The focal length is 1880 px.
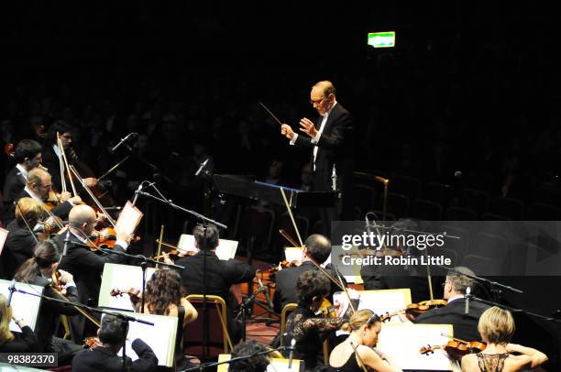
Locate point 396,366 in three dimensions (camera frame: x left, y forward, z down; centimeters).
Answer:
(-70, 1140, 110)

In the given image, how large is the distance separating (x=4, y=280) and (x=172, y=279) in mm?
1072

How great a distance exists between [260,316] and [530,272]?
108 inches

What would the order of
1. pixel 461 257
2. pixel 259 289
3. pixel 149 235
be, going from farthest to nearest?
pixel 149 235 → pixel 461 257 → pixel 259 289

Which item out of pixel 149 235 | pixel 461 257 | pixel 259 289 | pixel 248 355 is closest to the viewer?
pixel 248 355

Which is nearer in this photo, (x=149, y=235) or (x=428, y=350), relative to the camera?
(x=428, y=350)

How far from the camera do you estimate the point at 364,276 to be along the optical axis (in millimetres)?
14844

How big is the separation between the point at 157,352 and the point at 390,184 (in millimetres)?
10159

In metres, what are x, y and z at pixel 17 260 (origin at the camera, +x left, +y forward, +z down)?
(2.02, 14.47, 0.58)

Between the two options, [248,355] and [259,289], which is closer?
[248,355]

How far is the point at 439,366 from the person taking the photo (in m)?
11.7

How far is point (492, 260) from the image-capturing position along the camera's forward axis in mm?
16312

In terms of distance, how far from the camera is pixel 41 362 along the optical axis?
11.8 m

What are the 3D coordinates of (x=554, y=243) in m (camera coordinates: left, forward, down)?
(-2.35, 16.16, 0.49)

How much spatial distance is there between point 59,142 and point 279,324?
11.7 feet

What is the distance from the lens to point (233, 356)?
32.6ft

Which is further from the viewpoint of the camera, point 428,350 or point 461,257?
point 461,257

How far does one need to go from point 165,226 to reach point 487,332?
11987 mm

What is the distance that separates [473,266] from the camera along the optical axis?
16.3 metres

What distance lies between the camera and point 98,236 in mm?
15937

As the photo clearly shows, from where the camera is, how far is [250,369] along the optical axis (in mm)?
9922

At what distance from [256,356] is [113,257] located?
449cm

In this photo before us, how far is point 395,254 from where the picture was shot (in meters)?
14.9
